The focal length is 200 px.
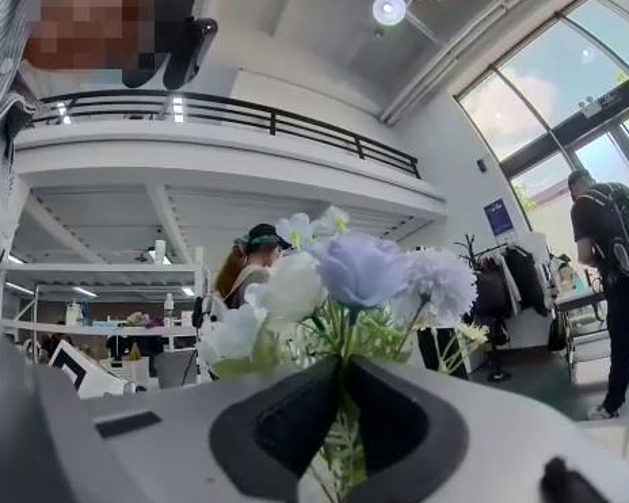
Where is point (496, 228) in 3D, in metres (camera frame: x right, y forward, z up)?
(2.487, 2.155, 0.334)

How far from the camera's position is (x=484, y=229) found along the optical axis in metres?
2.326

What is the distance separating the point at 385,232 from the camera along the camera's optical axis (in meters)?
4.106

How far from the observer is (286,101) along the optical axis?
117.77 inches

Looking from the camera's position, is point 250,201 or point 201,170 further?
point 250,201

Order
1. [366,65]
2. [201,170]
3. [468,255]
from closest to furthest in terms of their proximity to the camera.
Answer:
1. [201,170]
2. [468,255]
3. [366,65]

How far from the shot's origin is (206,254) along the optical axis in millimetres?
3893

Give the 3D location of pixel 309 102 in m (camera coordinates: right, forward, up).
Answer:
(-0.149, 3.196, 2.646)

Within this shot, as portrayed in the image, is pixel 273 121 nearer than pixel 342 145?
Yes

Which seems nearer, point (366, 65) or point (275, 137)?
point (275, 137)

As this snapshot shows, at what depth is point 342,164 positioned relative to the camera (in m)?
2.166

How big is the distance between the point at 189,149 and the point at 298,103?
2302mm

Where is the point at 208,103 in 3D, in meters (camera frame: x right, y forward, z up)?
(-1.467, 2.283, 1.947)

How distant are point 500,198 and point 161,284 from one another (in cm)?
414.2

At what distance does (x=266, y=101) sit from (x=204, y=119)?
1.130 metres

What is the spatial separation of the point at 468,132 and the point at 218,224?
4236 millimetres

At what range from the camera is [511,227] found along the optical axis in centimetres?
195.8

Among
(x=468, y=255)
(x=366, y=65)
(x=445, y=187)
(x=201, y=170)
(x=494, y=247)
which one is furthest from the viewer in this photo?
(x=366, y=65)

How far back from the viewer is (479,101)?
240.8 centimetres

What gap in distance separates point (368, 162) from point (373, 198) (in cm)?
48.4

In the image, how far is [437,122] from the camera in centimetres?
304.2

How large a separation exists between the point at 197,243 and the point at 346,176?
2.759 meters

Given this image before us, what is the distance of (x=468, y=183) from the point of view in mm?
2563
